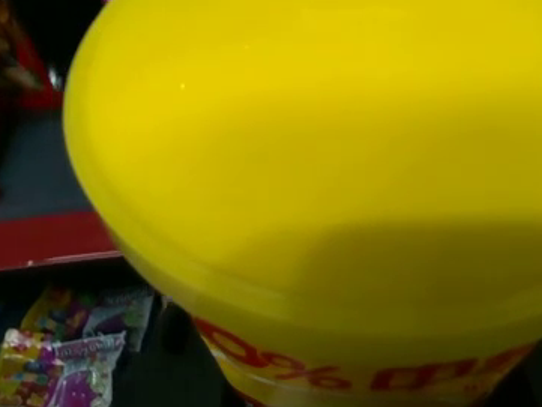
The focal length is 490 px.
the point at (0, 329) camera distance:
84cm
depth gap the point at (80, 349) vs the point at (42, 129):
26cm
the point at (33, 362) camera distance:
77cm
